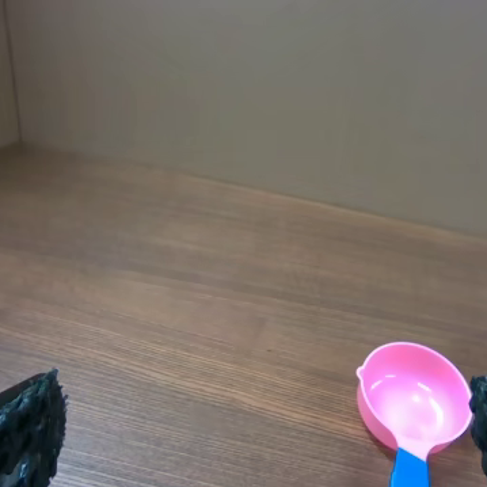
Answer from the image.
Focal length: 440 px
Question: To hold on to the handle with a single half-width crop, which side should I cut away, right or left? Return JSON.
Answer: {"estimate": "left"}

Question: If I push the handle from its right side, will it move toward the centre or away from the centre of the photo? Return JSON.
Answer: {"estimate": "toward the centre"}

